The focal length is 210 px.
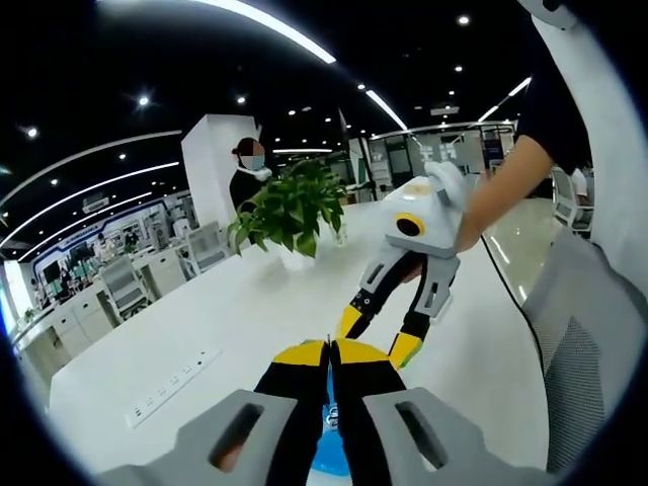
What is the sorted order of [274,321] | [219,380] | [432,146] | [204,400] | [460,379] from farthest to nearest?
[432,146]
[274,321]
[219,380]
[204,400]
[460,379]

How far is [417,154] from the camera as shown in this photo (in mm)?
5166

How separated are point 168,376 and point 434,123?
669.4 cm

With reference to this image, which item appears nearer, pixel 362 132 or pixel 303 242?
pixel 303 242

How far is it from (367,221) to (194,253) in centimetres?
217.7

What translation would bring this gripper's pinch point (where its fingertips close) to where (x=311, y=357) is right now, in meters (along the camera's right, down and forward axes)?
(-0.011, -0.006, -0.027)

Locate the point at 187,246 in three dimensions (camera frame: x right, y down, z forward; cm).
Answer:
(-168.7, 3.5, 217.2)

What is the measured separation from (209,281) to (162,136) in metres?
3.732

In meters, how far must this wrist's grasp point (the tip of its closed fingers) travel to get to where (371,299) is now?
0.105

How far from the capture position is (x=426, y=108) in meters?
4.492

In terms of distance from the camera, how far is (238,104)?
2.865 metres

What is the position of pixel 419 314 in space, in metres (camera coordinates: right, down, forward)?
(0.083, 0.064, 0.174)

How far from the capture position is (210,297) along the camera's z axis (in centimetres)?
64.8

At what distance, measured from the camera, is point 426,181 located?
0.173 metres

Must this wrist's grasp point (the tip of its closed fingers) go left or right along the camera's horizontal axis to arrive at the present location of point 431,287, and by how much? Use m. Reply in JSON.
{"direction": "right", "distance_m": 0.094}

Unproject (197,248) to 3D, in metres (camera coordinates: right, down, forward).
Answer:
(-1.627, 0.062, 2.318)

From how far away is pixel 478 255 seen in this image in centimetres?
49.1

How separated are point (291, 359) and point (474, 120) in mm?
6840

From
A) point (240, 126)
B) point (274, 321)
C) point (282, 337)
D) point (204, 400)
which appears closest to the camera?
point (204, 400)

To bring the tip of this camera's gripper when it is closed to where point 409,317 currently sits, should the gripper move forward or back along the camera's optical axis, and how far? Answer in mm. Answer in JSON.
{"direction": "forward", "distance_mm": 61}

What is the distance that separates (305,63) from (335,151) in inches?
121.19

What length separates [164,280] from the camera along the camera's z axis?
1.935 meters

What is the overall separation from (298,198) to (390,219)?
0.414 metres

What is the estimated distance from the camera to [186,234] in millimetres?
2153

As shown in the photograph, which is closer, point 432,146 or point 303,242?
point 303,242

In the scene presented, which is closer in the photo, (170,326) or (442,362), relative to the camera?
(442,362)

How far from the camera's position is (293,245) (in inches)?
23.88
